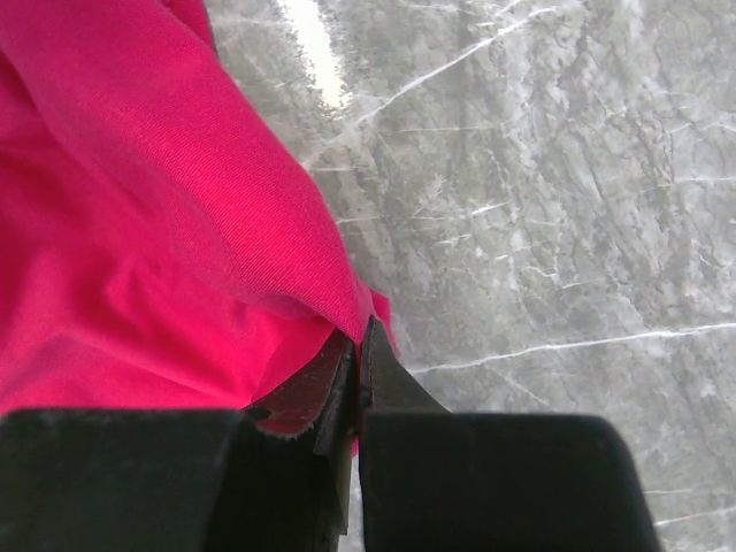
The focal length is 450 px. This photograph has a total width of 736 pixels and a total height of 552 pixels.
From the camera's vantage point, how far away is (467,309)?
0.221 metres

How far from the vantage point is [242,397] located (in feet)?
0.624

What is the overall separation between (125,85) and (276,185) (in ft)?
0.171

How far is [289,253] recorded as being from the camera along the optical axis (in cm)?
12.2

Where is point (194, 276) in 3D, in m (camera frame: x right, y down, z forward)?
(-0.072, 0.001, 0.179)

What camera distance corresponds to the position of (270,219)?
12.2 centimetres

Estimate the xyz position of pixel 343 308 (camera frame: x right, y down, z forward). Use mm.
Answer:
(-9, 10, 128)

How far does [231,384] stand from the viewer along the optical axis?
190 millimetres

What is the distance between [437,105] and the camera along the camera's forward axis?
0.200m

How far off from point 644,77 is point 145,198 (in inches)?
8.62

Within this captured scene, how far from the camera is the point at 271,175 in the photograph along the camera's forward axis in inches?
4.99

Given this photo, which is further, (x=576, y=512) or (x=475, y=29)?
(x=475, y=29)

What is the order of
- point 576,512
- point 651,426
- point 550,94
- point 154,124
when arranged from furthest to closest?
point 651,426
point 550,94
point 154,124
point 576,512

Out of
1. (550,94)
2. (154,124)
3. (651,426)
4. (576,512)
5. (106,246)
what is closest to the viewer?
(576,512)

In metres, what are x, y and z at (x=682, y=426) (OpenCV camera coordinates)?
(0.166, 0.083, 0.242)

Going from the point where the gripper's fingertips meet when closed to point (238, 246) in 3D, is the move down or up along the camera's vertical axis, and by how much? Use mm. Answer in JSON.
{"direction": "up", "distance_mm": 26}

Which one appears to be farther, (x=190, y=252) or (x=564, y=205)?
(x=564, y=205)

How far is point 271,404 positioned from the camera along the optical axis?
80 mm

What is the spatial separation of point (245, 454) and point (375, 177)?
178 mm

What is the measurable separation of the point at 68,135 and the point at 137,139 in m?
0.055

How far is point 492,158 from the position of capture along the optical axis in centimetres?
20.6

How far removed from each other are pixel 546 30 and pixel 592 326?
0.140 meters

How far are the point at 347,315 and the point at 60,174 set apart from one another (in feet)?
0.442

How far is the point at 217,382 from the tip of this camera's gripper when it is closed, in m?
0.077

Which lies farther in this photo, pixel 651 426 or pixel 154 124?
pixel 651 426

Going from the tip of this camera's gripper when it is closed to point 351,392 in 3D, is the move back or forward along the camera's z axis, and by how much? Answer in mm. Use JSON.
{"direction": "back", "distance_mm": 62}

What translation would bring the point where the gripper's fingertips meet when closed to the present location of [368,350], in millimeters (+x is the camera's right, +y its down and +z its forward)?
(3, 1, -37)
